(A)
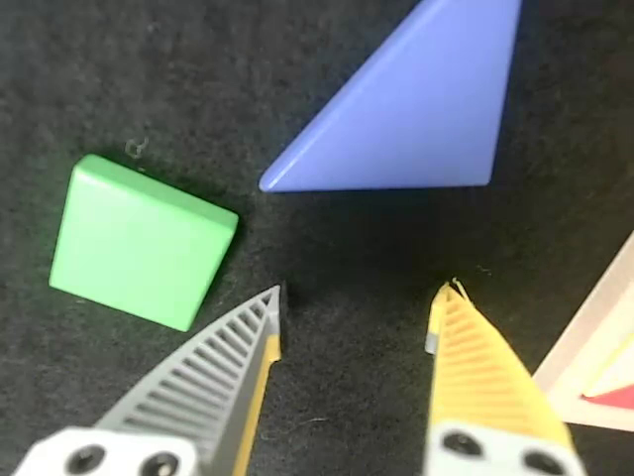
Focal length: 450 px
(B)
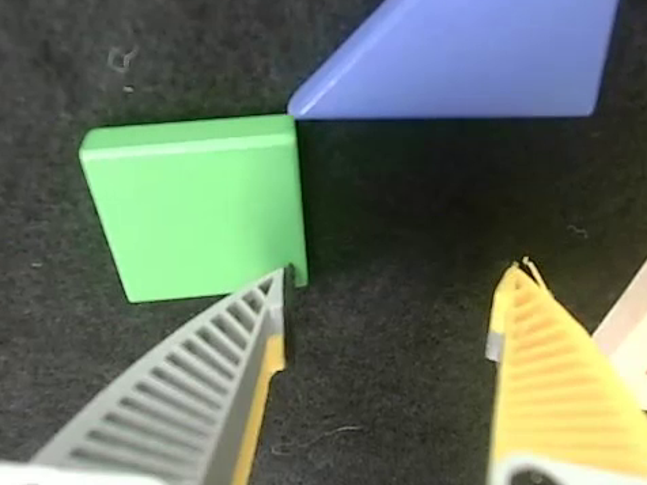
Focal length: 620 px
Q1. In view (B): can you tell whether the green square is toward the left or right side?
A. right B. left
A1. B. left

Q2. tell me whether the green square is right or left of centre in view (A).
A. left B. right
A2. A. left

